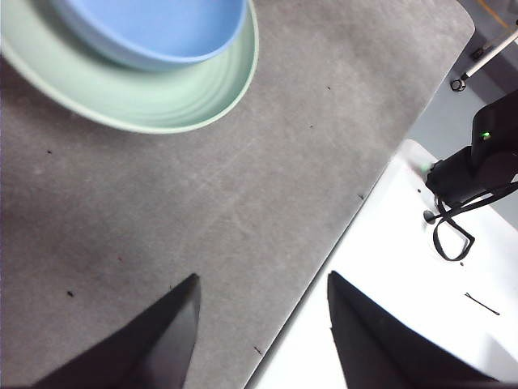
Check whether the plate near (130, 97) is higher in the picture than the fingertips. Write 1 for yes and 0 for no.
1
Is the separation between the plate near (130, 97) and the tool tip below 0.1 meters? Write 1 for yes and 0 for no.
0
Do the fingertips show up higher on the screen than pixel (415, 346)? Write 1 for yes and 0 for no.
1
